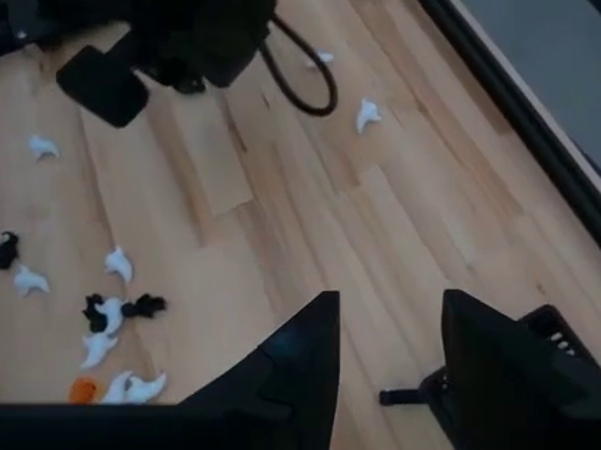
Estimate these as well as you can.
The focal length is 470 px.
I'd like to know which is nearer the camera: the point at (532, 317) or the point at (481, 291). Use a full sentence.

When the point at (532, 317) and the point at (481, 291) are compared by distance to the camera, the closer is the point at (532, 317).

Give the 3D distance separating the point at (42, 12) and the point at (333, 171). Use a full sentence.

A straight line from the point at (42, 12) to the point at (333, 171) would be 15.1 inches long.

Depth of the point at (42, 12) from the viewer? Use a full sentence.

The range from the camera to the point at (42, 12) is 21.7 inches.

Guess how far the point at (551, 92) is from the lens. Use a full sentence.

The camera is separated from the point at (551, 92) by 56.7 inches.

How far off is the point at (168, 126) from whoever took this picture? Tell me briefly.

The point at (168, 126) sits 19.5 inches from the camera.

